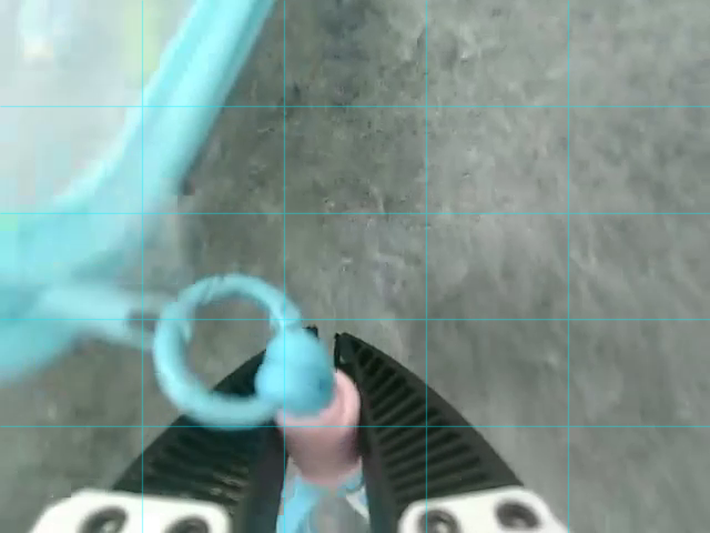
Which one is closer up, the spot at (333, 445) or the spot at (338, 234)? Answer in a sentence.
Between the spot at (333, 445) and the spot at (338, 234), the one closer to the camera is the spot at (333, 445).
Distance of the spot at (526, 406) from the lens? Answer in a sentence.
Relative to the camera, the spot at (526, 406) sits at a depth of 0.184m.
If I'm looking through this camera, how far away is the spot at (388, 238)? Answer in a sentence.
The depth of the spot at (388, 238) is 0.186m.
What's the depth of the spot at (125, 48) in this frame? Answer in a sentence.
The spot at (125, 48) appears at a camera distance of 0.181m.
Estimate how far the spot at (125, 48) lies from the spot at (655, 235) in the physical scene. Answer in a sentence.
Measured point to point, the spot at (655, 235) and the spot at (125, 48) are 0.208m apart.
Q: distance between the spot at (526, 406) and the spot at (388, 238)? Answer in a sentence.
Between the spot at (526, 406) and the spot at (388, 238), the distance is 0.080m.
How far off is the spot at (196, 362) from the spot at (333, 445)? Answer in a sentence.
From the spot at (333, 445) to the spot at (196, 362) it is 0.095m.
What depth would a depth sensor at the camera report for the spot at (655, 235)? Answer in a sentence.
The spot at (655, 235) is at a depth of 0.191m.
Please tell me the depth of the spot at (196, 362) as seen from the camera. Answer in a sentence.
From where the picture was taken, the spot at (196, 362) is about 0.181m away.
